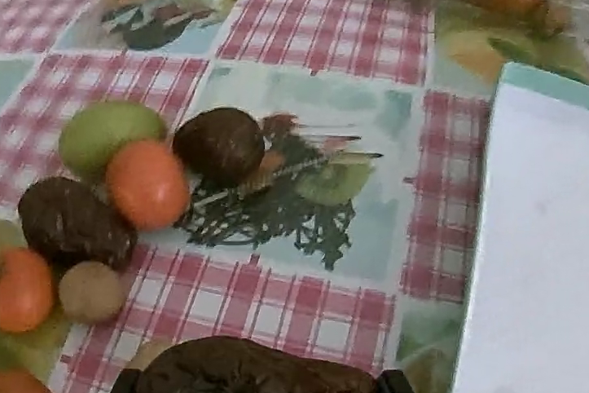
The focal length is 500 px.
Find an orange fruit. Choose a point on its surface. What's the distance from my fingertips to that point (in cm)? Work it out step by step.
Where the fingertips would meet: pixel (261, 390), depth ≈ 12.9 cm
Orange fruit: pixel (144, 176), depth ≈ 20.0 cm
Ahead = object depth − fingertip depth = 20.0 − 12.9 = 7.1 cm
Right of the fingertips ≈ -4.7 cm
Down from the fingertips ≈ -6.8 cm
Distance = √(ahead² + right² + down²) = √(7.1² + (-4.7)² + (-6.8)²) = 10.9 cm
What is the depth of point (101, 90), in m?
0.279
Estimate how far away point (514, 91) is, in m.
0.217
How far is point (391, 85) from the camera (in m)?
0.255
